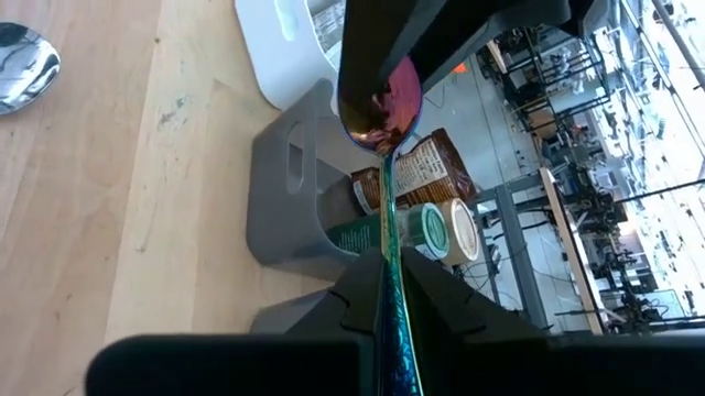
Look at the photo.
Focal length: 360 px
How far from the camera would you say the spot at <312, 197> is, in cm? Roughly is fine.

Around 22 centimetres.

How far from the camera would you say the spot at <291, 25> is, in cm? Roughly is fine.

Around 29 centimetres.

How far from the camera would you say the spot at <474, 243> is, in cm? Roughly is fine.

Around 33 centimetres.

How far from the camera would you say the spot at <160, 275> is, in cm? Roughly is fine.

Around 21 centimetres.

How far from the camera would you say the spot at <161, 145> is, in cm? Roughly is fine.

Around 24 centimetres.

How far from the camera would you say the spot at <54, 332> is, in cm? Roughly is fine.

Around 16 centimetres.

